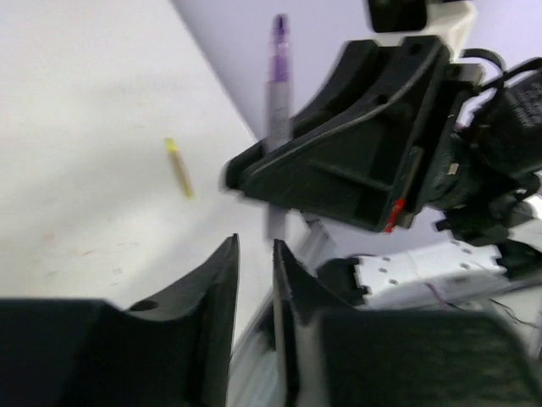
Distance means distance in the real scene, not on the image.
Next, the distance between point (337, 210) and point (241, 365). about 37.8 centimetres
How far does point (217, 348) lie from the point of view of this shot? about 8.2 centimetres
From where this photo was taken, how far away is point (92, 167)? about 40.2 centimetres
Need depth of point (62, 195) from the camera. about 35.8 centimetres
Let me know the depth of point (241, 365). about 46.3 centimetres
